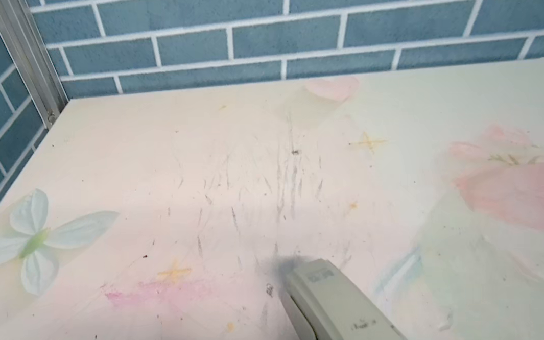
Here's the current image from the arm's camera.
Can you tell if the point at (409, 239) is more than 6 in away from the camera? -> yes
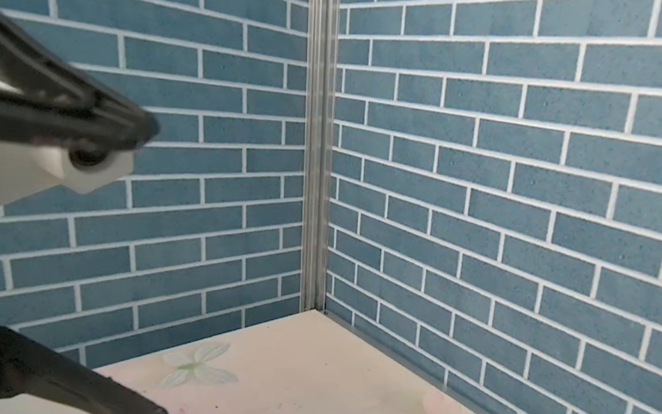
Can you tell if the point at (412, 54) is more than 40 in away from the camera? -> no
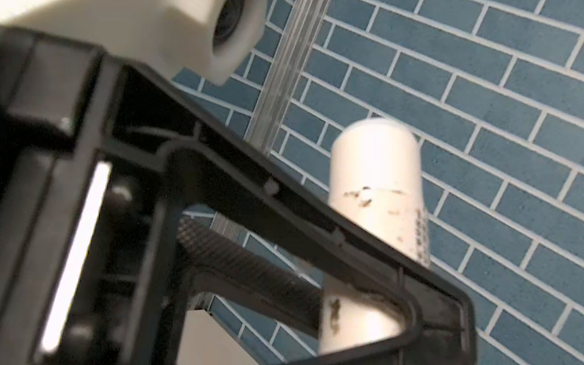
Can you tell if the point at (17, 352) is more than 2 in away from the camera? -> yes
